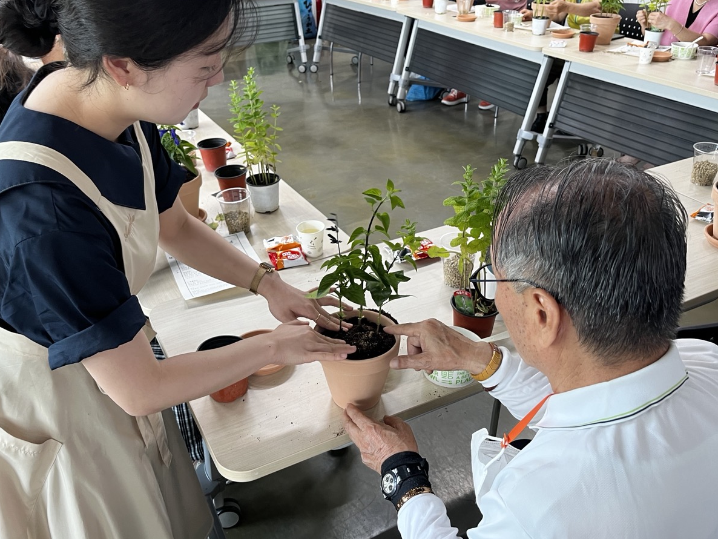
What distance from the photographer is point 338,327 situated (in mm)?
1271

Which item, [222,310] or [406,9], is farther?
[406,9]

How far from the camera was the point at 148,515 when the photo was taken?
4.06 ft

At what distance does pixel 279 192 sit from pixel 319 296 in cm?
111

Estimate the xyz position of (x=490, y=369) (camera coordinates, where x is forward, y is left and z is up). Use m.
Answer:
(1.31, -0.28, -0.22)

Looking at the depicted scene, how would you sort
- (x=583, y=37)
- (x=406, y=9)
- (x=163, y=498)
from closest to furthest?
1. (x=163, y=498)
2. (x=583, y=37)
3. (x=406, y=9)

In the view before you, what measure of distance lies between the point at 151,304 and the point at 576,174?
122cm

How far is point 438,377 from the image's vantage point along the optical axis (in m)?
1.36

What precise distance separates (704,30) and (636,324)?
4040mm

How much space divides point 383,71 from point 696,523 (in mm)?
6867

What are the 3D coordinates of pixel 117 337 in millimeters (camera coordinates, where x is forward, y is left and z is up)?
(928, 381, -106)

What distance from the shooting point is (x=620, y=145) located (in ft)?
12.8

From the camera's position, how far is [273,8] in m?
6.75

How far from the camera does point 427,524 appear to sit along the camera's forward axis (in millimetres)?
1066

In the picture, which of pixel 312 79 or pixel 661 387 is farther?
pixel 312 79

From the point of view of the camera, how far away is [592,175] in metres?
0.88

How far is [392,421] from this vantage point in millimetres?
1253

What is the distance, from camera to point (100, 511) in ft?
3.82

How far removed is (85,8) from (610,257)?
0.83 metres

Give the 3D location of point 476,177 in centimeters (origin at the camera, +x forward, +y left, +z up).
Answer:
(443, -86, 68)

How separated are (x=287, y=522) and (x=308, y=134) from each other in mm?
3904

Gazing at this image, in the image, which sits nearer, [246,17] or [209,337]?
[246,17]

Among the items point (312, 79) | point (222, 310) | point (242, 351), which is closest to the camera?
point (242, 351)
